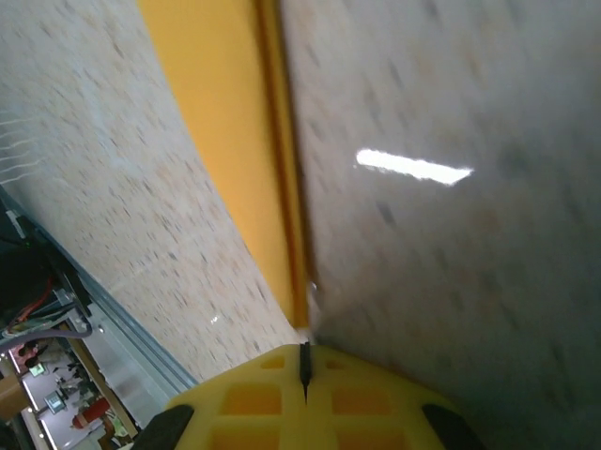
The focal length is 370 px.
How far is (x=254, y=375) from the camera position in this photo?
0.239 ft

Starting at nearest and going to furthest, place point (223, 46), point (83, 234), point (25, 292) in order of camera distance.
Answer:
point (223, 46), point (83, 234), point (25, 292)

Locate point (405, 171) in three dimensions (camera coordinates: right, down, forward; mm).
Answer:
(15, -8, 52)

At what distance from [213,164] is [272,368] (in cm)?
4.4

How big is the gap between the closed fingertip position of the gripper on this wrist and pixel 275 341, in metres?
0.019

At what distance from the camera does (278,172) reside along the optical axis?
6.6 cm

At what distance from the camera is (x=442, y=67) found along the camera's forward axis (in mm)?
42

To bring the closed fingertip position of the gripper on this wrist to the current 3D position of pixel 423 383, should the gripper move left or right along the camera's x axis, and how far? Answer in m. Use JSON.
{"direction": "right", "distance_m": 0.022}

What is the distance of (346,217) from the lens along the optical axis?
65 mm

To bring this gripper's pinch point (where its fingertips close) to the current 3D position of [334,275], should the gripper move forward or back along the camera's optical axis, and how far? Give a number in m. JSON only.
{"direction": "back", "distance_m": 0.019}

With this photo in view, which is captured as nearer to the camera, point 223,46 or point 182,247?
point 223,46

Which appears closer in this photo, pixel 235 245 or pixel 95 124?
pixel 235 245

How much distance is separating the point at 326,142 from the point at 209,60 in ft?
0.085

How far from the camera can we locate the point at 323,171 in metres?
0.064

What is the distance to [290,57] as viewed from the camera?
2.25 inches

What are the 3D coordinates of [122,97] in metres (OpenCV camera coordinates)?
(-0.052, -0.039, 0.107)

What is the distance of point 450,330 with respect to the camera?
0.196 feet

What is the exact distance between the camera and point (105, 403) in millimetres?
1738

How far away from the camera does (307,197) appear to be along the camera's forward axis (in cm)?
6.9

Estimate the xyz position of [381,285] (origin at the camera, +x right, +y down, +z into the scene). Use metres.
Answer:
(0.014, 0.010, 0.066)

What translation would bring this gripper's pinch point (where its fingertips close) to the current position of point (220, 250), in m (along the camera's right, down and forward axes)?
(-0.025, -0.028, 0.014)

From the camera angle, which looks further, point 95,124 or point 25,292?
point 25,292

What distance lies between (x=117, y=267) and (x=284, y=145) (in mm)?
191

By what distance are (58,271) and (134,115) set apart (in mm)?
371

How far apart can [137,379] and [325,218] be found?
1.343 feet

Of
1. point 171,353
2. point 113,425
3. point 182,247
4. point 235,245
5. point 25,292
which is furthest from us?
point 113,425

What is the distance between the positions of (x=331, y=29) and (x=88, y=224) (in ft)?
0.720
